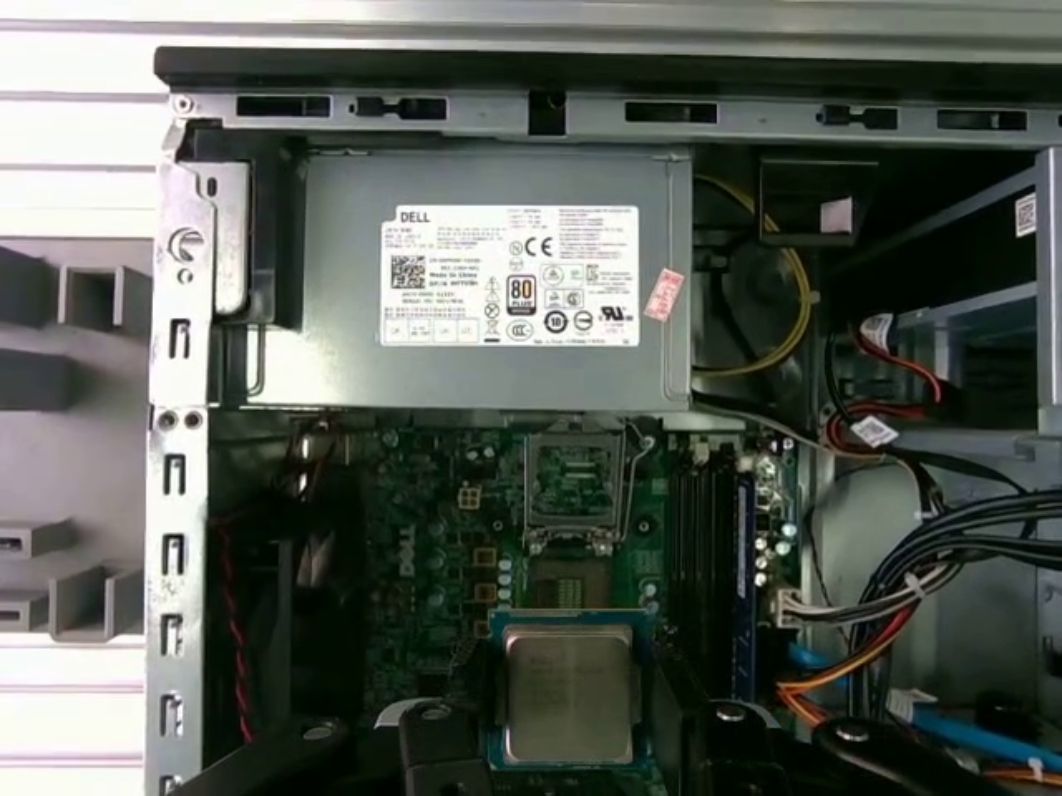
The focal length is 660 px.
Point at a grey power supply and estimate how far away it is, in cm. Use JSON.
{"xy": [492, 274], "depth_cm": 19.7}
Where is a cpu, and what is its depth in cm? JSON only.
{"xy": [566, 692], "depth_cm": 15.1}
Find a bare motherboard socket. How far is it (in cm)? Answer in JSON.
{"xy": [563, 586], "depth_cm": 33.5}
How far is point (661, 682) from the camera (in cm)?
13.3
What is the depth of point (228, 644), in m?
0.188
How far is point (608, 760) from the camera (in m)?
0.149
